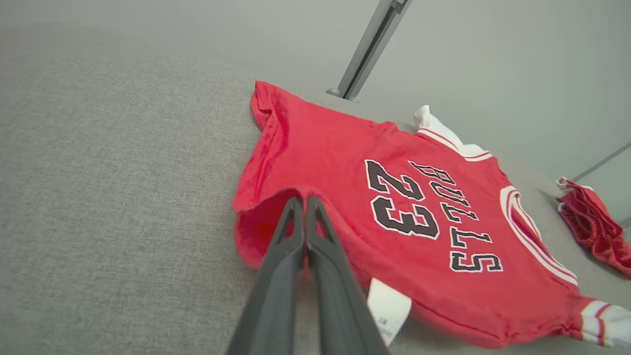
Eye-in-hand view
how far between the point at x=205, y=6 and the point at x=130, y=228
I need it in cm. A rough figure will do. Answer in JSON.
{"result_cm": 62}
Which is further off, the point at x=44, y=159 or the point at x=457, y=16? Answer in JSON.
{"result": "point at x=457, y=16"}
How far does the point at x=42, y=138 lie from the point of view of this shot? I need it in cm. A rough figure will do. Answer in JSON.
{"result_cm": 19}
